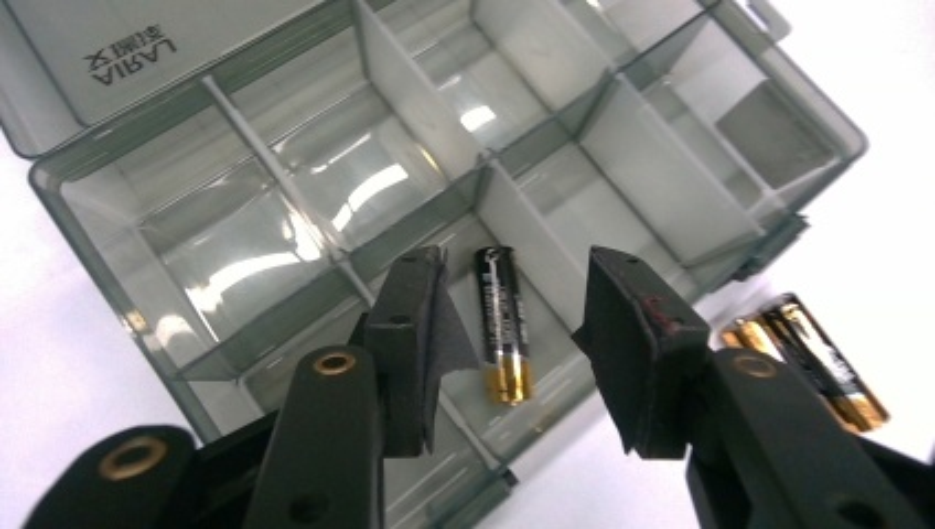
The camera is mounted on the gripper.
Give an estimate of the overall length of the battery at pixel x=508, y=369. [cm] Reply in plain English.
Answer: From one end to the other, the battery at pixel x=508, y=369 is roughly 4.8 cm.
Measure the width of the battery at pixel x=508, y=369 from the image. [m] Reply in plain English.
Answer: The real-world width of the battery at pixel x=508, y=369 is close to 0.012 m.
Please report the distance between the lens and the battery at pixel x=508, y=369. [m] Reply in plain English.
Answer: From the lens, the battery at pixel x=508, y=369 is about 0.146 m away.
